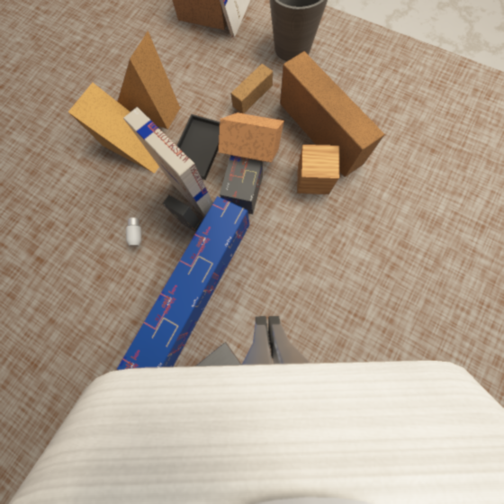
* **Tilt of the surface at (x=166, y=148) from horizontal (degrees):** 0
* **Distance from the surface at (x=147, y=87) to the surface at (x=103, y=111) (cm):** 7.5
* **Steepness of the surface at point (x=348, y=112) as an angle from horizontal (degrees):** 0
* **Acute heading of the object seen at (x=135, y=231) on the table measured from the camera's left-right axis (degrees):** 83
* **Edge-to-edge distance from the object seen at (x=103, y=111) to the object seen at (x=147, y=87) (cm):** 1.2
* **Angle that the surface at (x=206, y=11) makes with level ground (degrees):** 90
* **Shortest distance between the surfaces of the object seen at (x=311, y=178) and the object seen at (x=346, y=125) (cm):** 0.6
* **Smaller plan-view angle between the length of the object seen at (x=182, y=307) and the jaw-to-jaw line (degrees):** 61
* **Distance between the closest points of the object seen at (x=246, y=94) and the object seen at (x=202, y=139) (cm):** 3.4
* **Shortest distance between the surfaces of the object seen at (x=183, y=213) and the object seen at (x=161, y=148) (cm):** 0.9
